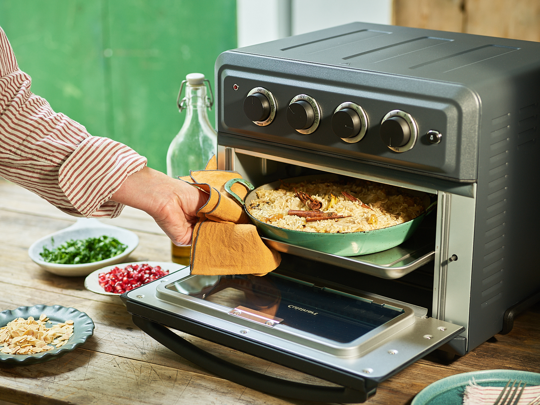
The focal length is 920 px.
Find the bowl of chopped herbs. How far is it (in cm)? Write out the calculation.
Location: (83, 248)
Opposite edges: (30, 257), (138, 239)
Apparent span = sqrt((138 - 30)^2 + (257 - 239)^2) = 109 px
True span: about 19.0 cm
Distance = focal length * true span / apparent span = 920 * 19.0 / 109 = 160.4 cm
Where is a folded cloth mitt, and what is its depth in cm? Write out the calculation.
Location: (226, 229)
Opposite edges: (207, 164), (242, 274)
Apparent span = sqrt((242 - 207)^2 + (274 - 164)^2) = 115 px
True span: about 16.2 cm
Distance = focal length * true span / apparent span = 920 * 16.2 / 115 = 129.6 cm
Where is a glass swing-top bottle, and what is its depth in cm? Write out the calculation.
Location: (191, 141)
Opposite edges: (178, 262), (199, 73)
Apparent span = sqrt((199 - 178)^2 + (262 - 73)^2) = 190 px
True span: about 32.2 cm
Distance = focal length * true span / apparent span = 920 * 32.2 / 190 = 155.9 cm
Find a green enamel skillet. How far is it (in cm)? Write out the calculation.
Location: (332, 239)
Opposite edges: (225, 189), (408, 237)
Apparent span = sqrt((408 - 225)^2 + (237 - 189)^2) = 189 px
True span: about 25.3 cm
Distance = focal length * true span / apparent span = 920 * 25.3 / 189 = 123.2 cm
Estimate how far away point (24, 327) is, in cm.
131.5
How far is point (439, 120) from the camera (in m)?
1.15
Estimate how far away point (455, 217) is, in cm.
118.6
